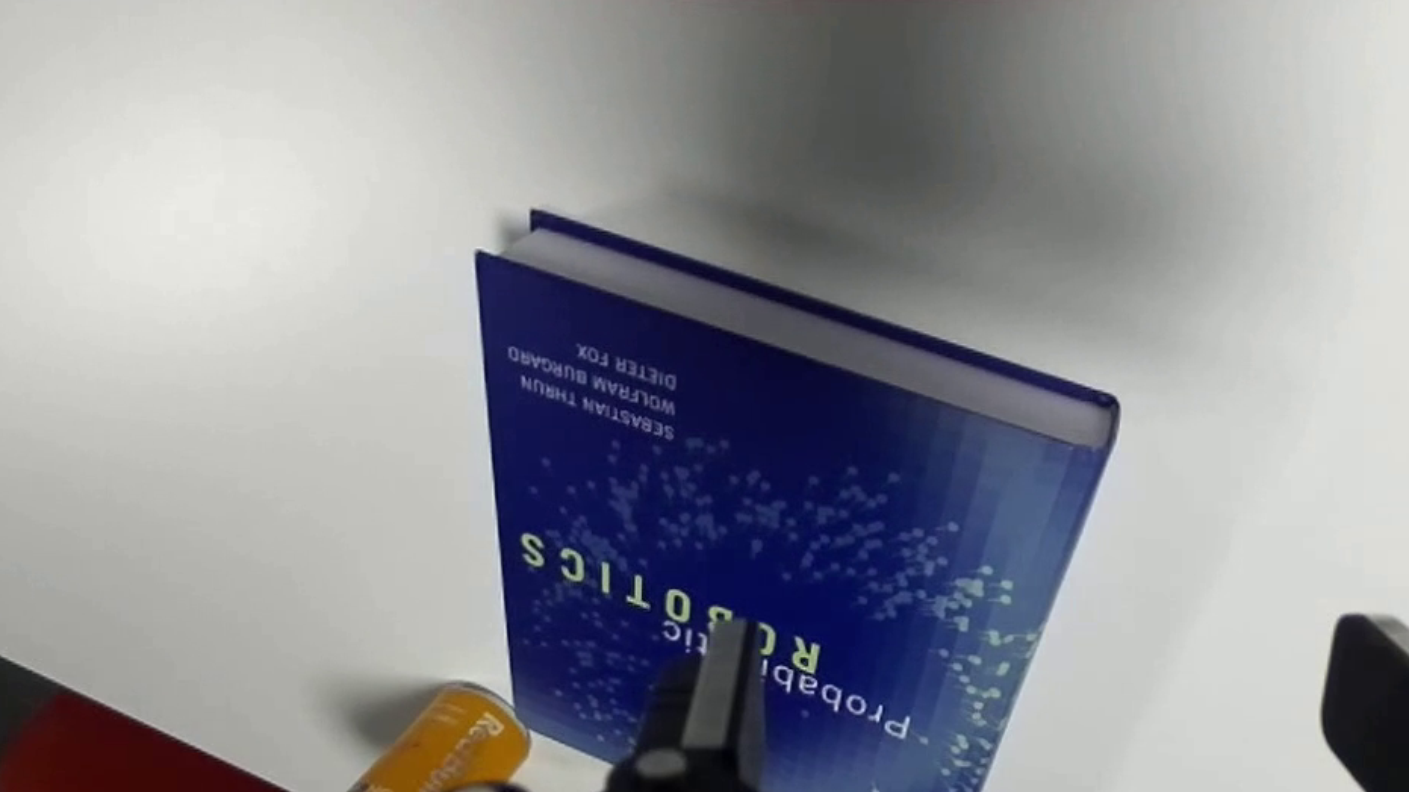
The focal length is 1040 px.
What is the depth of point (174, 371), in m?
0.475
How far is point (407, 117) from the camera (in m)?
0.349
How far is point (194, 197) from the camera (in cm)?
40.7
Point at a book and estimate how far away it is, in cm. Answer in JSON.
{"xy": [777, 464], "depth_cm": 32.9}
